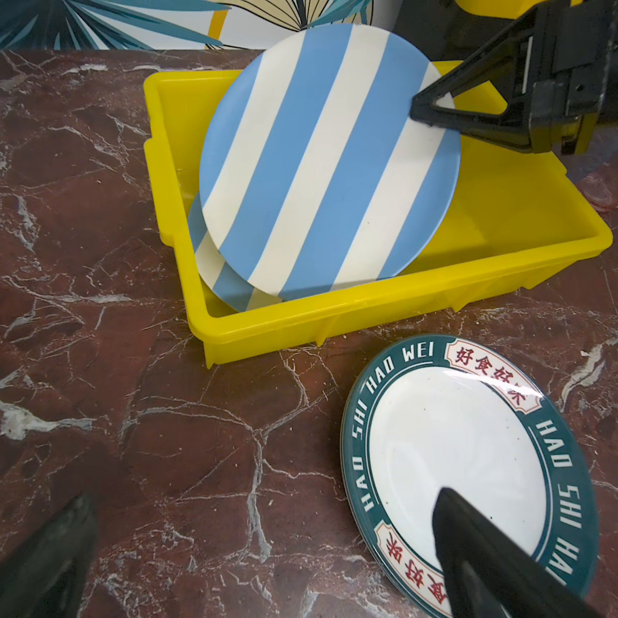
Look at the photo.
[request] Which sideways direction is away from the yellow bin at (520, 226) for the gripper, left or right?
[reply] left
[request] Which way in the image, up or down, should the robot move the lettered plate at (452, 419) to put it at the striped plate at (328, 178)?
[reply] up
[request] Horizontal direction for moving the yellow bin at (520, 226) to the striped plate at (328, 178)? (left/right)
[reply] left
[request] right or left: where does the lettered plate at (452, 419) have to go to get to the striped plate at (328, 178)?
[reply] left
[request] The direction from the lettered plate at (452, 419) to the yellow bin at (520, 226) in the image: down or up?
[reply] up
